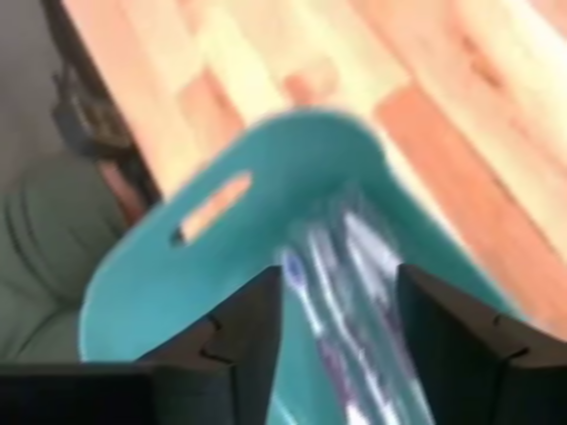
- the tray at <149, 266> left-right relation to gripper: left
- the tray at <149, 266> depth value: 21.5 cm
